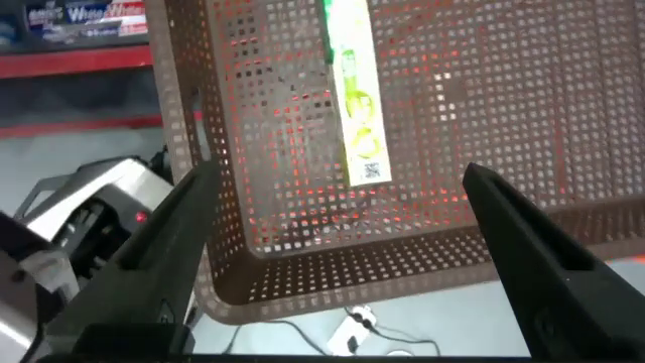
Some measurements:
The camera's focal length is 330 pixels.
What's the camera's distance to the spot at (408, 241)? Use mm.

It's 345 mm away.

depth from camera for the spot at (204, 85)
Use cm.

Roughly 31.7 cm from the viewpoint.

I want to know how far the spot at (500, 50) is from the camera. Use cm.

Maybe 35.2 cm.

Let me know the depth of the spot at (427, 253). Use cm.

I'd estimate 31.7 cm.

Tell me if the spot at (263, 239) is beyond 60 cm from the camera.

Nope

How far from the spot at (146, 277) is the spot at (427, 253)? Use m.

My estimate is 0.286 m.

